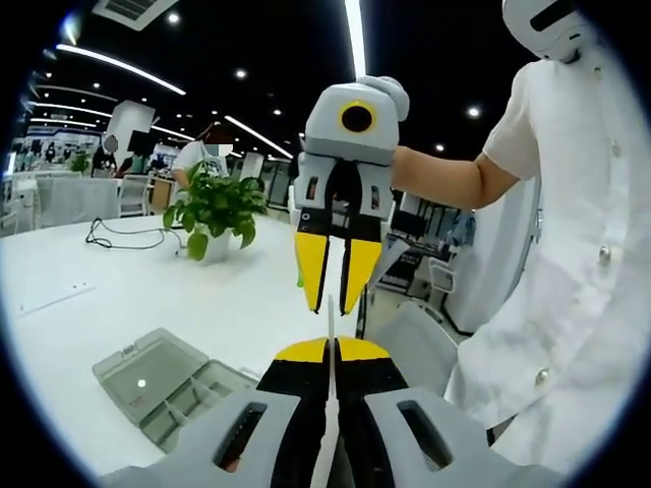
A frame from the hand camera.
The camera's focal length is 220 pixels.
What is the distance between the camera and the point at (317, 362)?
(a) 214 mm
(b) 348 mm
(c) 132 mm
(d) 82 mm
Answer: (d)
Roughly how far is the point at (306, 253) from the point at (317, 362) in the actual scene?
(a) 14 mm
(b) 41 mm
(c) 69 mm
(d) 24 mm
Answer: (c)
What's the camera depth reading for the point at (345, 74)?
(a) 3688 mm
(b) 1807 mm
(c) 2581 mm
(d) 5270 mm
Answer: (c)
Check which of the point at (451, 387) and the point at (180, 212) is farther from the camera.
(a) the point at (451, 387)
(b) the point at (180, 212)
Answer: (b)
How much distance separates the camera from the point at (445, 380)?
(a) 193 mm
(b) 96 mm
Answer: (a)
